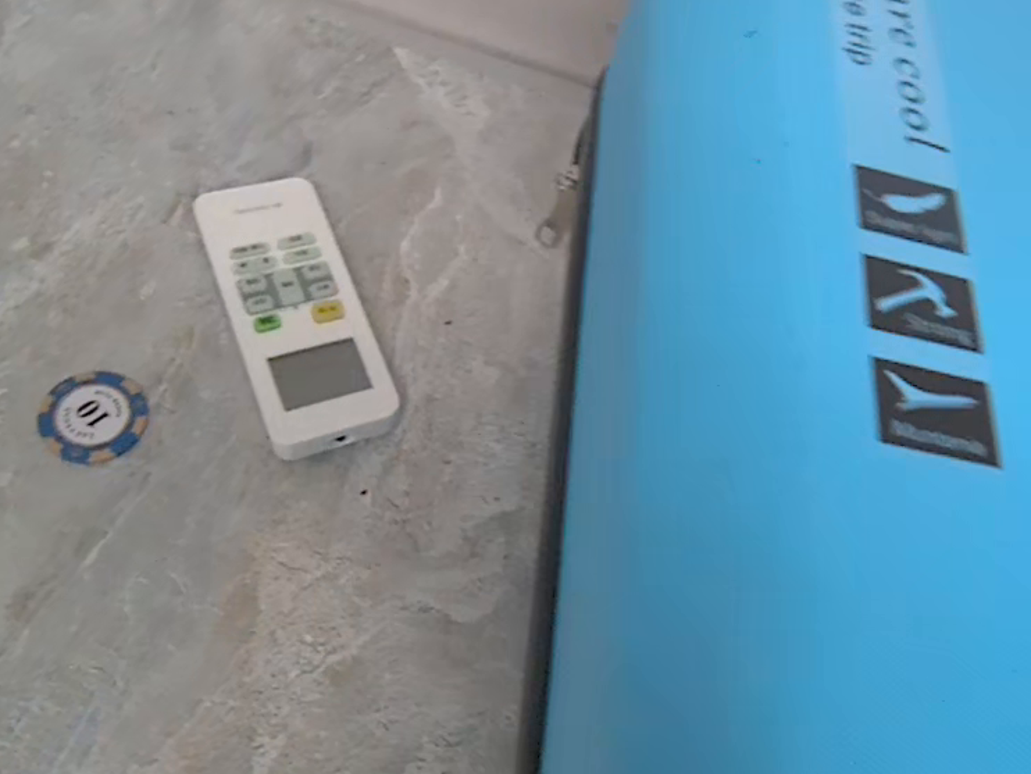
If someone named the wrong side of the blue poker chip at (97, 406) for the white remote control from the camera's view, which side would a correction say: right or left?
=> right
Taking min over x of the image's centre point and the blue poker chip at (97, 406), which would be picked, the object or the centre?
=> the object
Suppose the white remote control gets bumped rightward in the photo. Does that move it toward the centre?
=> yes
